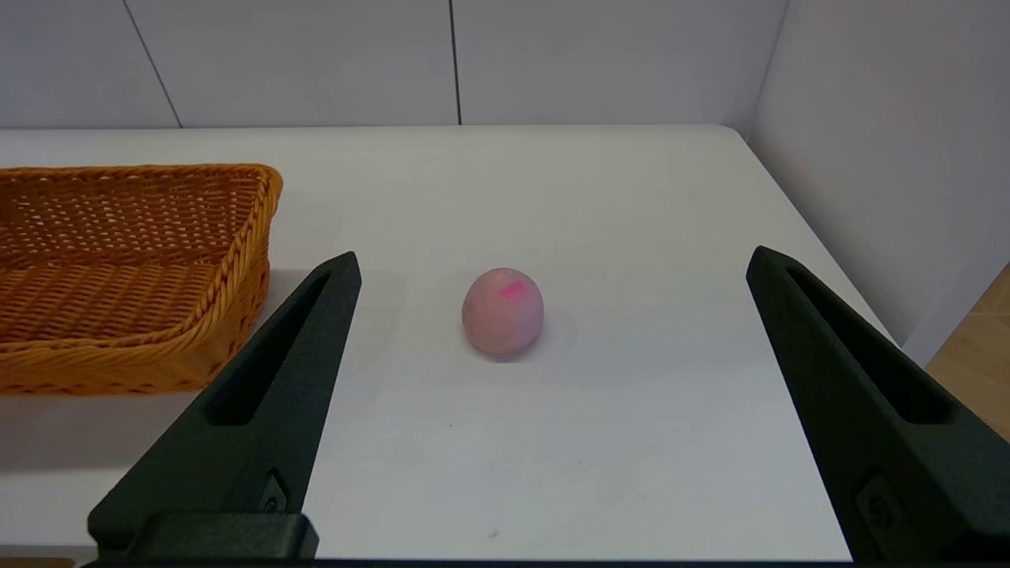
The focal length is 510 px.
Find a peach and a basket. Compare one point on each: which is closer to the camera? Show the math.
Peach: at (503, 310), depth ≈ 32.6 cm
Basket: at (134, 277), depth ≈ 42.7 cm
Compare the depths: 32.6 < 42.7
Closer: peach
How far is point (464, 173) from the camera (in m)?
0.582
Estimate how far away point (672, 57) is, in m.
0.626
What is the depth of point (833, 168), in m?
0.489
